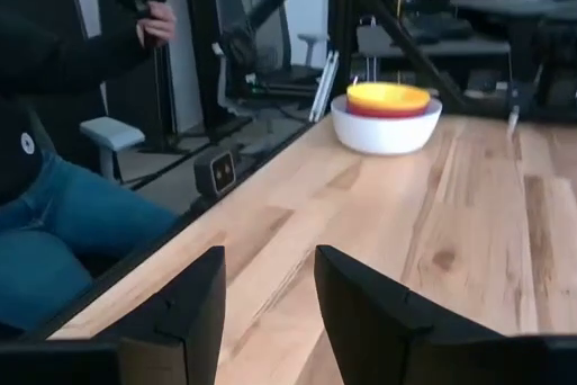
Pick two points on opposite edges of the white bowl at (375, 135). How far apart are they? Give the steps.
Actual size ≈ 14.3 cm
Opposite edges: (333, 123), (434, 127)
Size in pixels = √((434 - 333)² + (127 - 123)²) = 101 px
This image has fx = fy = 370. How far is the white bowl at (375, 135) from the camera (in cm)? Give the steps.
Depth = focal length × actual size / size in pixels = 370 × 14.3 / 101 = 52.4 cm
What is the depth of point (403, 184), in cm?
46.0
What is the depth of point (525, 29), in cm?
92.1
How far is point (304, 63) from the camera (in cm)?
214.9
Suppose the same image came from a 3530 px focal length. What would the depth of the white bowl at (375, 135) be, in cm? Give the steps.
Depth = focal length × actual size / size in pixels = 3530 × 14.3 / 101 = 499.8 cm
